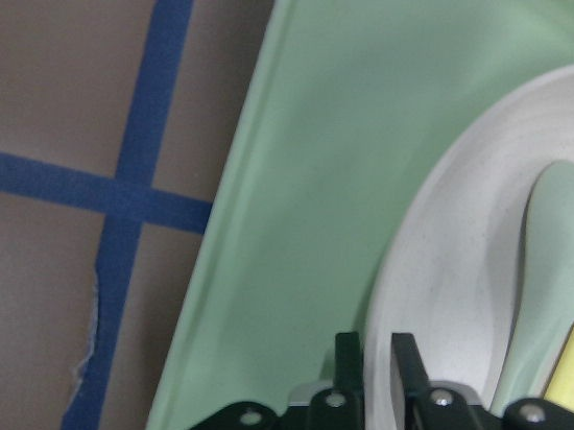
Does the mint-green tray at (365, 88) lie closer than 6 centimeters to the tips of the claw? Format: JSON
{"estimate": false}
